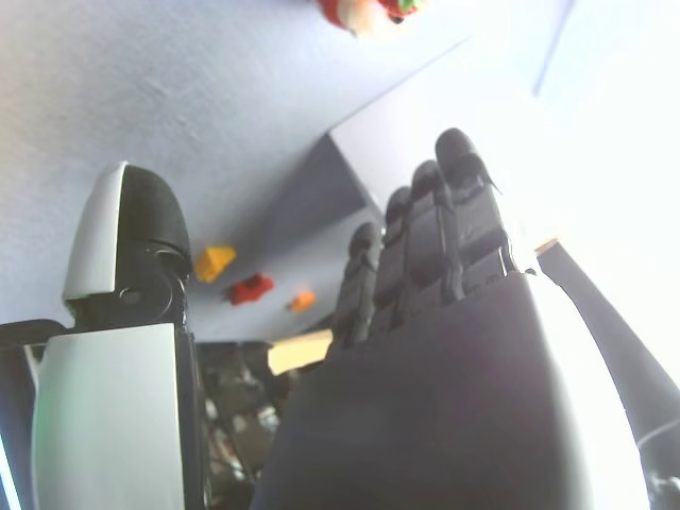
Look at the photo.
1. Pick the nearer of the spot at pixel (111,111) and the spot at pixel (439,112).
The spot at pixel (111,111).
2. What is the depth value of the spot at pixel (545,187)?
243mm.
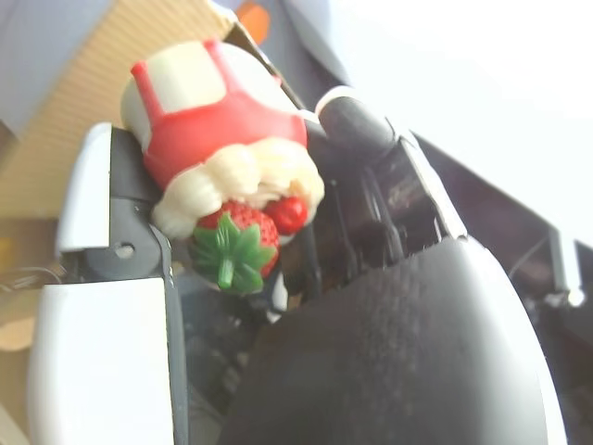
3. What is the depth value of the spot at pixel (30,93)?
191mm.
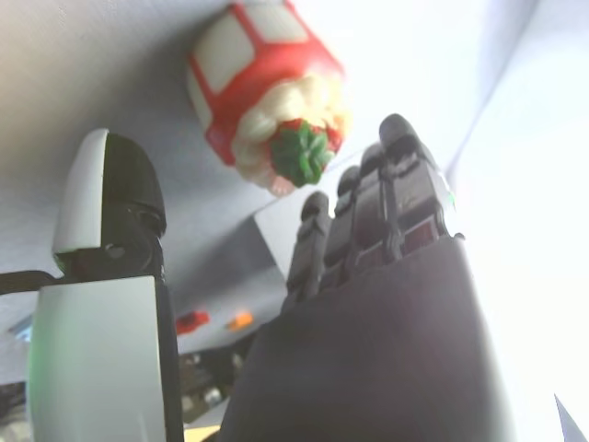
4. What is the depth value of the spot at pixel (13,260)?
173mm.
